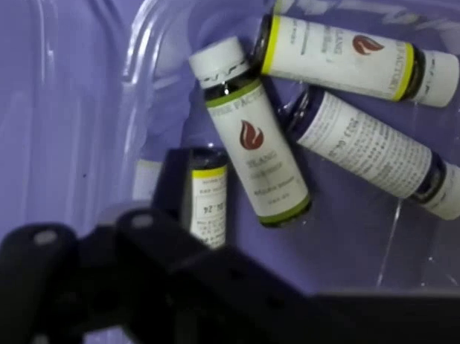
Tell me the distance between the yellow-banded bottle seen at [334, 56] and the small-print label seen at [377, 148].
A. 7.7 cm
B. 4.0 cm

B

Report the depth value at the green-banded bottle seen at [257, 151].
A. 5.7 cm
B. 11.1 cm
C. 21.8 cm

C

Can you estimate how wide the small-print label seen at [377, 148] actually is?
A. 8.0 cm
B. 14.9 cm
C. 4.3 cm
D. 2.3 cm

D

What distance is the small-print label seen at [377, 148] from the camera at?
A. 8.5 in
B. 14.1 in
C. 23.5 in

A

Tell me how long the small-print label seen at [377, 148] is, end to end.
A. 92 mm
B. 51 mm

B

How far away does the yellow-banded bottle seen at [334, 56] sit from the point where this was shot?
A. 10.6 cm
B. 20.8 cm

B

